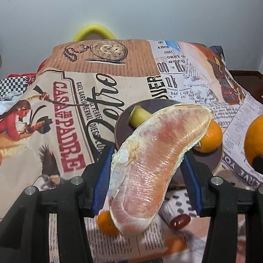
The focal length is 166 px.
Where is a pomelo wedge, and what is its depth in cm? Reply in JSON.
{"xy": [158, 164], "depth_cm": 10.0}
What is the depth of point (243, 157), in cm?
27.7
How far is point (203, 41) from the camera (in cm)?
145.0
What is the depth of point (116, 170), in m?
0.096
